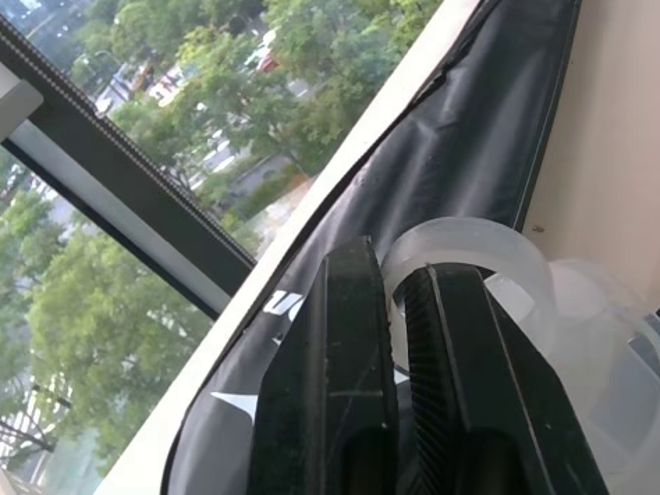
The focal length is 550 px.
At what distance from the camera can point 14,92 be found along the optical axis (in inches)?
21.08

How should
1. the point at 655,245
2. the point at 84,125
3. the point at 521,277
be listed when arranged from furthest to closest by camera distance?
1. the point at 84,125
2. the point at 655,245
3. the point at 521,277

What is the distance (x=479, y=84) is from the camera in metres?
0.462

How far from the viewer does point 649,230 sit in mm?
317

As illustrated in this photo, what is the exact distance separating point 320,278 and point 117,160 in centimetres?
63.4

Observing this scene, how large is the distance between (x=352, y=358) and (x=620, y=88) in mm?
414

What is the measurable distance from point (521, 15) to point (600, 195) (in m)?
0.220

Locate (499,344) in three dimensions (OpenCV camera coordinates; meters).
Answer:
(0.021, 0.012, 0.070)

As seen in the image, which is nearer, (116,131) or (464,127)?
(464,127)

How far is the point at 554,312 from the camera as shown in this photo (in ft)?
0.347

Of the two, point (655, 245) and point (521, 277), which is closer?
point (521, 277)

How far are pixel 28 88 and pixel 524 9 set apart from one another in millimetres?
482

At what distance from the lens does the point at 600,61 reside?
0.429m

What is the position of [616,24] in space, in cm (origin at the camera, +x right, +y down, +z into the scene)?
(23.9, -18.7, 45.2)

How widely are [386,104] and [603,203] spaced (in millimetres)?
341

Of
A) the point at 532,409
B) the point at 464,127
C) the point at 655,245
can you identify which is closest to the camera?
the point at 532,409

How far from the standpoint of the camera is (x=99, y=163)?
2.126ft

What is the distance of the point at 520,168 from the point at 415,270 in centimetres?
33.0

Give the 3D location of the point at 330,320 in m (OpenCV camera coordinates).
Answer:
(0.000, 0.009, 0.071)

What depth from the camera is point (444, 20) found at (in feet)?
2.276

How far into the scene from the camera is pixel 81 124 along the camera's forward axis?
0.621 metres

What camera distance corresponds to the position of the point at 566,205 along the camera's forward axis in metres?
0.361

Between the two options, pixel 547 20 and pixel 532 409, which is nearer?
pixel 532 409
